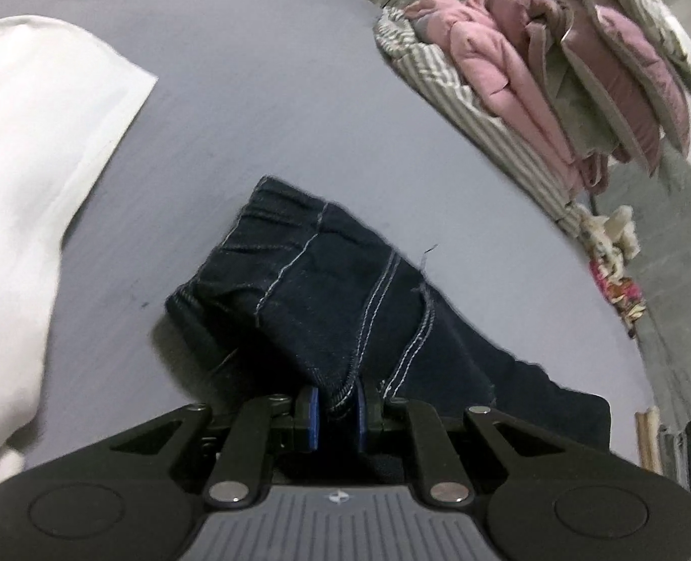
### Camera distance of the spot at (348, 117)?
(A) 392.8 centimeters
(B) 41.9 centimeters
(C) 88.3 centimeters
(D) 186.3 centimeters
B

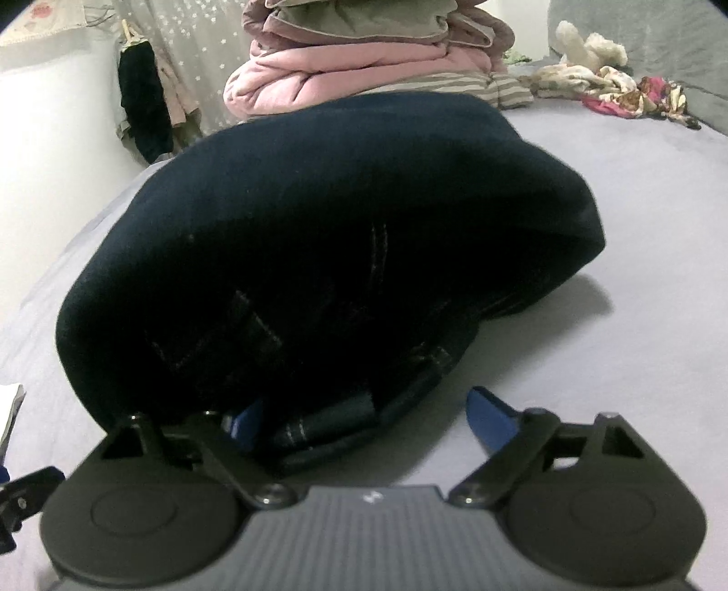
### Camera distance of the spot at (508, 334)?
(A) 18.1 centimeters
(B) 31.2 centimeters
A

